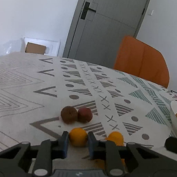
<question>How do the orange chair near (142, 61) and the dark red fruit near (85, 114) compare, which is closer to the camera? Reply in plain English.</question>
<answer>The dark red fruit is in front.</answer>
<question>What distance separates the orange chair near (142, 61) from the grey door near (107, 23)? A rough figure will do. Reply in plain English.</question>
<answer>Just about 96 cm.</answer>
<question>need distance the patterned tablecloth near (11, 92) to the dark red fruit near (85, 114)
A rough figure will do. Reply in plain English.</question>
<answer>Just about 14 cm.</answer>
